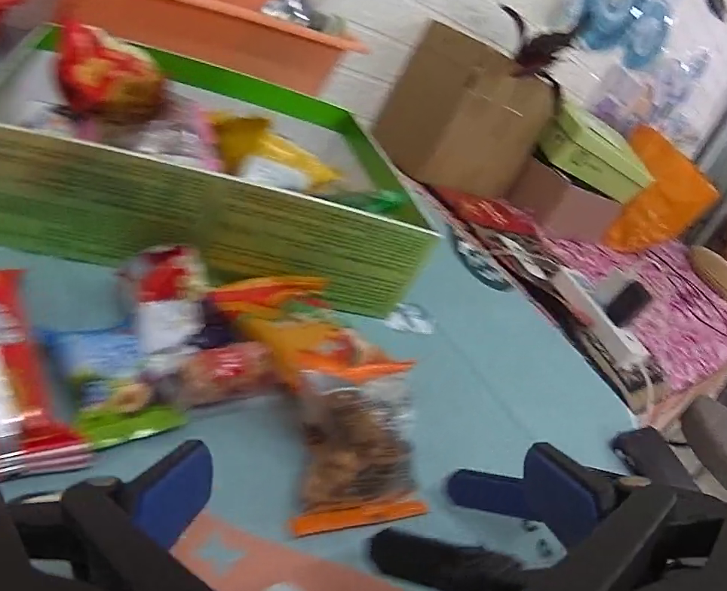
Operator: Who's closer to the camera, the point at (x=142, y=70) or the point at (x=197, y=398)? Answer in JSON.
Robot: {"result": "point at (x=197, y=398)"}
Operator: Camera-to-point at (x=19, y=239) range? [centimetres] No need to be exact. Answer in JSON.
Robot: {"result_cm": 25}
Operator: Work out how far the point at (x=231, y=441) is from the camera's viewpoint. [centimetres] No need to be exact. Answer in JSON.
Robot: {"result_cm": 23}
